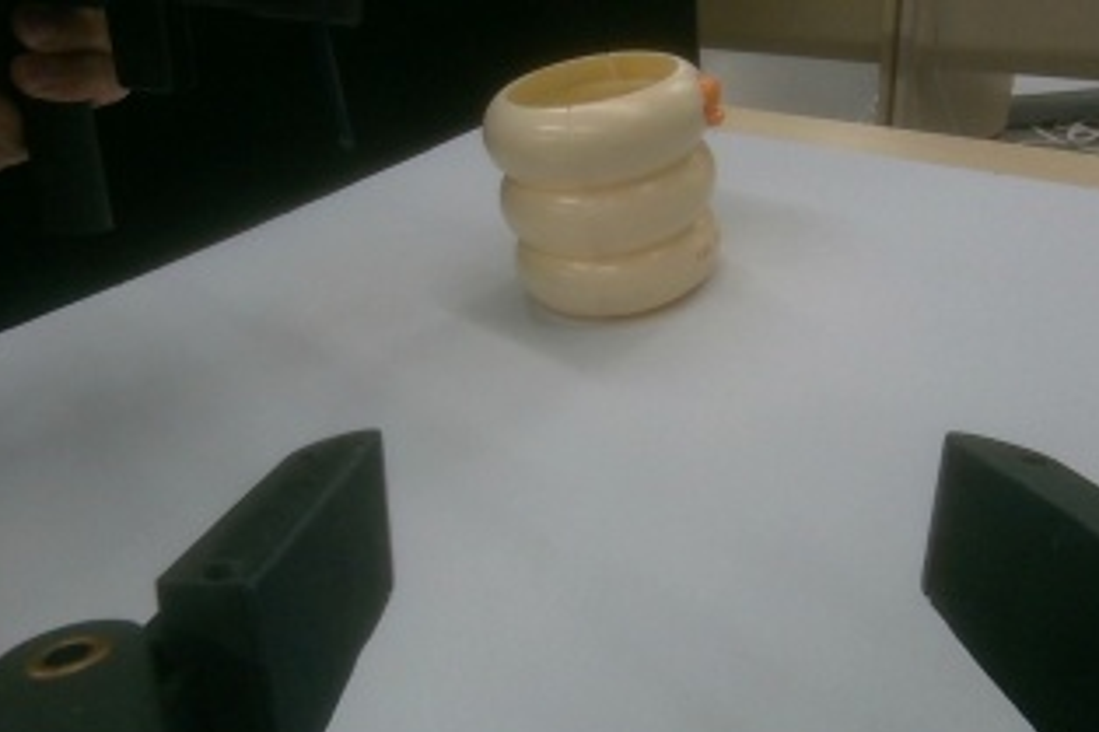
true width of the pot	10 cm
